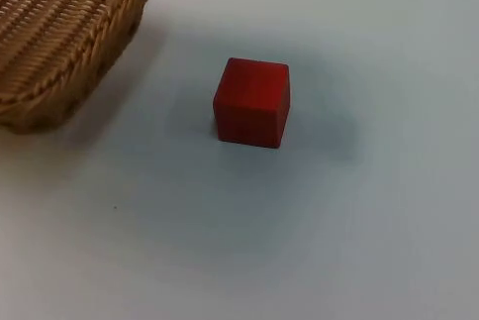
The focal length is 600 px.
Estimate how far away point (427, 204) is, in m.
0.45
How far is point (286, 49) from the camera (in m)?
0.56
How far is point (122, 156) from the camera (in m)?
0.47
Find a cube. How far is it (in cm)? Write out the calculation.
Position in the image: (253, 103)
Endpoints: (245, 144), (257, 61)
Size in pixels = √((257 - 245)² + (144 - 61)²) = 84 px
Actual size ≈ 6.6 cm
Distance from the camera = focal length · actual size / size in pixels = 600 · 6.6 / 84 = 47.1 cm
